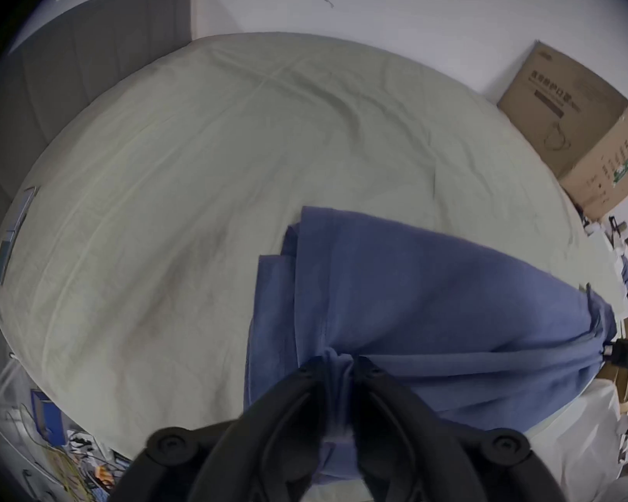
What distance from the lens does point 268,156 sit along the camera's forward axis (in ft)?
0.617

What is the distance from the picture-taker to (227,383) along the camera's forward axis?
4.01 inches

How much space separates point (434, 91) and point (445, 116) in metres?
0.186

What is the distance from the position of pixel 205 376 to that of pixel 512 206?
392mm

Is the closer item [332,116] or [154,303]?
[154,303]

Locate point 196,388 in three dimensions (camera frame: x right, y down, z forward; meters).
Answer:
(-0.069, 0.076, 0.098)

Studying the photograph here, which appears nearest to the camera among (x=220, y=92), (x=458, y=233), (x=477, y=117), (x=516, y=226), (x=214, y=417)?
(x=214, y=417)

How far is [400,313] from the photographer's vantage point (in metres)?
0.122

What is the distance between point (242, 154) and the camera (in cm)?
18.7

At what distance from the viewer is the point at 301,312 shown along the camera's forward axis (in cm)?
11.9

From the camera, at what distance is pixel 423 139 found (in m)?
0.249

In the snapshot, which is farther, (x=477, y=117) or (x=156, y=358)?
(x=477, y=117)

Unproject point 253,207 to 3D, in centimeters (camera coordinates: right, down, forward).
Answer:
(-4.5, -3.3, 15.9)

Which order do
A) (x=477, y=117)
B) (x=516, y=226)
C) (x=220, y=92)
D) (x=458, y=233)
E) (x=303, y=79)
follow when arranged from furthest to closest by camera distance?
1. (x=477, y=117)
2. (x=303, y=79)
3. (x=220, y=92)
4. (x=516, y=226)
5. (x=458, y=233)

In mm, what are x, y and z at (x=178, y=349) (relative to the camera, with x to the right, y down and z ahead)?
(-82, 56, 107)

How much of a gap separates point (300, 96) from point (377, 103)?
4.68 inches

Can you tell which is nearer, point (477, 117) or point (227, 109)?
point (227, 109)

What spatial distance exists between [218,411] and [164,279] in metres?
0.088

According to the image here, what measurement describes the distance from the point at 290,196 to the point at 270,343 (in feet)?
0.353

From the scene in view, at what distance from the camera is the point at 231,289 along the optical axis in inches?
5.07

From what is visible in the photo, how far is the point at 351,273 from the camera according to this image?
0.412 feet

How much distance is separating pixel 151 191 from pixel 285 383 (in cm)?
18.8

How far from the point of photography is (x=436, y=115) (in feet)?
1.026
